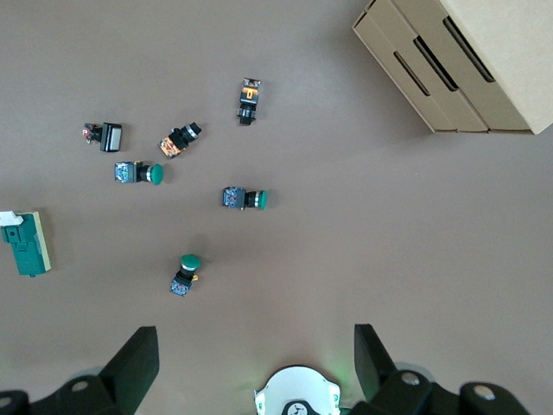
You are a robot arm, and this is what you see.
camera to the point at (535, 69) distance pls
Measure in metres. Round it.
0.36 m
1 m: is the switch near (24, 245) farther than that from the camera? (Y/N)
N
Report the point-to-point distance between the switch near (24, 245) and the point at (34, 391). Measure in metres. Round it.
0.36 m
Check which of the point at (28, 371) and the point at (174, 47) is farther from the camera.
the point at (28, 371)
